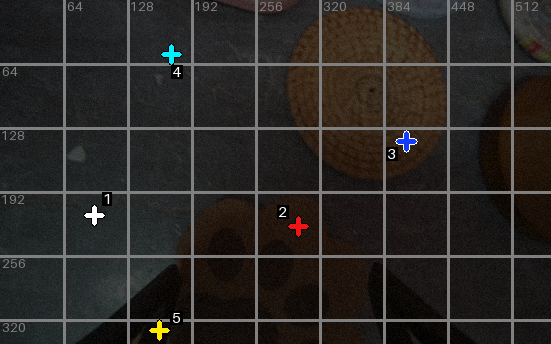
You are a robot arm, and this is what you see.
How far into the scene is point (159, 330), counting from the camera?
3.2 inches.
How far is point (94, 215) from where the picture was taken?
4.1 inches.
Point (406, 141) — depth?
4.9 inches.
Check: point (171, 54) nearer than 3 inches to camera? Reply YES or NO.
NO.
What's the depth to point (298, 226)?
4.3 inches.
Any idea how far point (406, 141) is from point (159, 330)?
6.3 inches.
